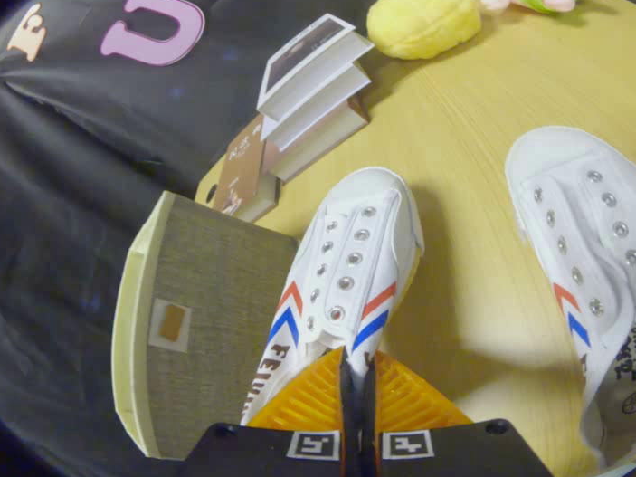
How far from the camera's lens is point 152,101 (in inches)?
29.80

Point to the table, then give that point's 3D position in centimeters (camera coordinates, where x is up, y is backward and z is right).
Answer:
(480, 127), at (12.2, -23.1, 14.9)

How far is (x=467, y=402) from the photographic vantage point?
16.2 centimetres

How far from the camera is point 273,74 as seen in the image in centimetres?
38.8

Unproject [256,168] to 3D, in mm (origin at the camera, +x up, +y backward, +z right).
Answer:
(124, -450, -99)

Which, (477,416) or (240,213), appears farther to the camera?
(240,213)

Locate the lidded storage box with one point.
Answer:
[209,308]

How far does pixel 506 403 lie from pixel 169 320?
9.86 inches

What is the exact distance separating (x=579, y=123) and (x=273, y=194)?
401mm

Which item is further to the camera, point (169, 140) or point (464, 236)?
point (169, 140)

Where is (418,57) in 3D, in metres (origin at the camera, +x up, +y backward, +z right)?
(0.271, -0.301, 0.120)

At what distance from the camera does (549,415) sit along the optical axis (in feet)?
0.37

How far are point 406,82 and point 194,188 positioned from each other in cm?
93.3

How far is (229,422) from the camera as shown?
0.608ft

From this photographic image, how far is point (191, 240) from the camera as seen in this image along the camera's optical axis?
24.4 centimetres

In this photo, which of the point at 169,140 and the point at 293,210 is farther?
the point at 169,140

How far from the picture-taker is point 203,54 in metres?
0.65

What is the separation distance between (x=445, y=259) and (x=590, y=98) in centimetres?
22.3

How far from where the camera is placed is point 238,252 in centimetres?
27.9
